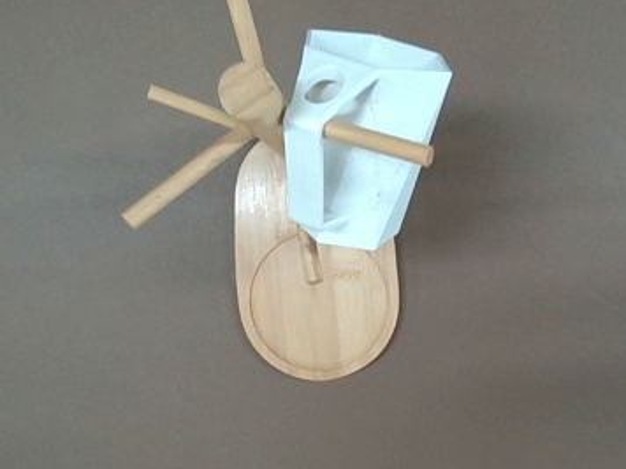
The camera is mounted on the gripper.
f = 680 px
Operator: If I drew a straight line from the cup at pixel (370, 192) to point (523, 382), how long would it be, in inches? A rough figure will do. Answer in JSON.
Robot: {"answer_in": 12}
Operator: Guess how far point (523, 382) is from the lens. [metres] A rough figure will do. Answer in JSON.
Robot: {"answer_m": 0.58}
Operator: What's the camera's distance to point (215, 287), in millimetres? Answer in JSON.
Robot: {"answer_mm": 604}
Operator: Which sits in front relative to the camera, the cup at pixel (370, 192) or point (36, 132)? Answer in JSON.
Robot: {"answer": "cup at pixel (370, 192)"}
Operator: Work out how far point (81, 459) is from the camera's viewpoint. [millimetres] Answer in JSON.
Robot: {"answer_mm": 616}
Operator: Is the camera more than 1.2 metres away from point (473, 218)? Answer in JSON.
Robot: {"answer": false}
